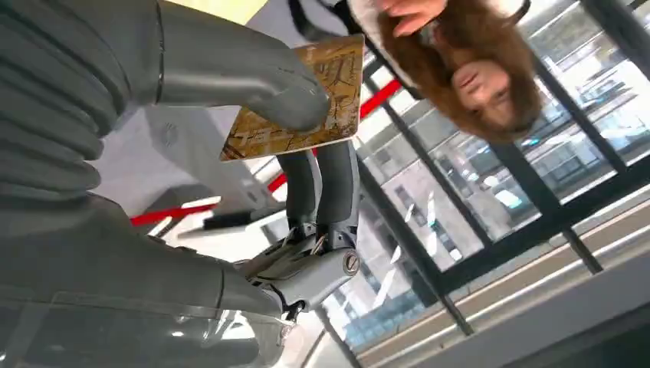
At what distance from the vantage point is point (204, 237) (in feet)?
3.944

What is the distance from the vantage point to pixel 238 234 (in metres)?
1.158

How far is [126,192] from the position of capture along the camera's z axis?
2328 mm

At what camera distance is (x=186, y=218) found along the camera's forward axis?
1221 millimetres

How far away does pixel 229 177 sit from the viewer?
4.299 ft

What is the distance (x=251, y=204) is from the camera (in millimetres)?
1317

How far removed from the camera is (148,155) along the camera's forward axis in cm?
216.0

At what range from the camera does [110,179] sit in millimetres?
2088

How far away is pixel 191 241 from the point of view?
3.881ft
